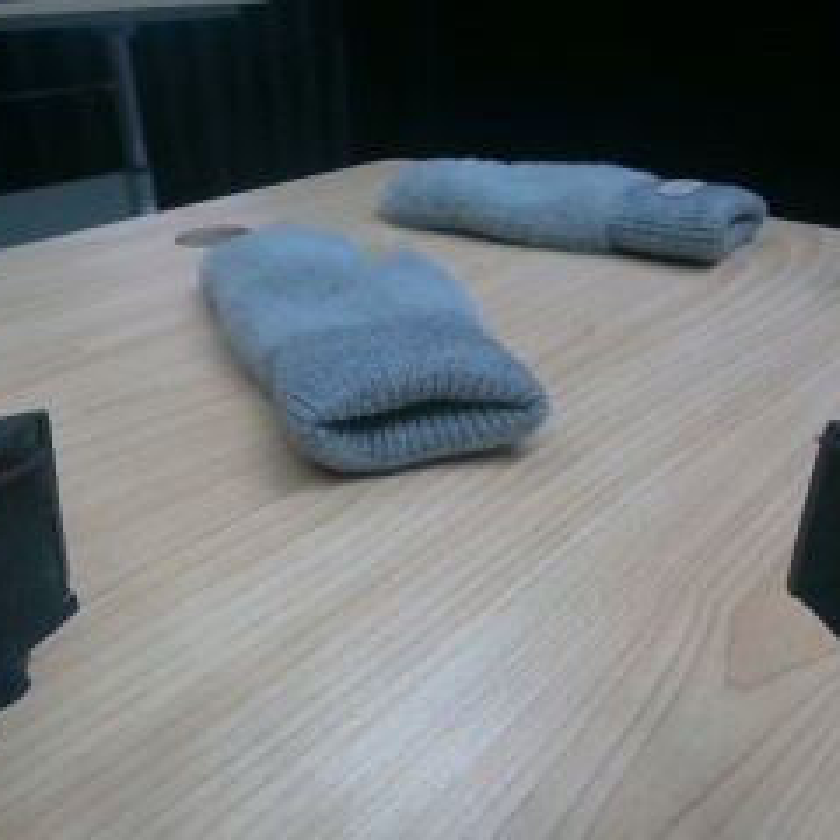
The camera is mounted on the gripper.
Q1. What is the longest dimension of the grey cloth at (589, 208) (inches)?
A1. 8.5 inches

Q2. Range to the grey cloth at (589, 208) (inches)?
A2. 16.3 inches

